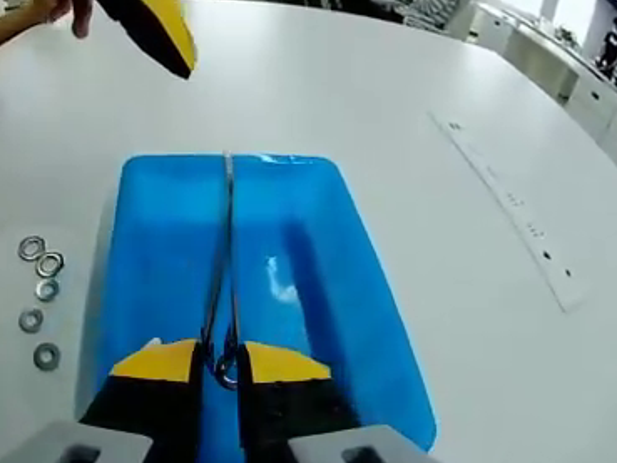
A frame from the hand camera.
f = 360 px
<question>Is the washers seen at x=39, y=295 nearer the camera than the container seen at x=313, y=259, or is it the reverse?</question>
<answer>The washers</answer>
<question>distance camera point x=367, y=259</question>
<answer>17.1 centimeters</answer>
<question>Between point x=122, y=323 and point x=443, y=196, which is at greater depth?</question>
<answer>Point x=443, y=196</answer>
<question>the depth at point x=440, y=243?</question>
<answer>26.7 centimeters</answer>
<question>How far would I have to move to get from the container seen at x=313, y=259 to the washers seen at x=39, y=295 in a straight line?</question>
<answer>16.4 centimeters</answer>
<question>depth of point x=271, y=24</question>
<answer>53.5 centimeters</answer>
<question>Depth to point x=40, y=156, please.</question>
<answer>21.8 centimeters</answer>
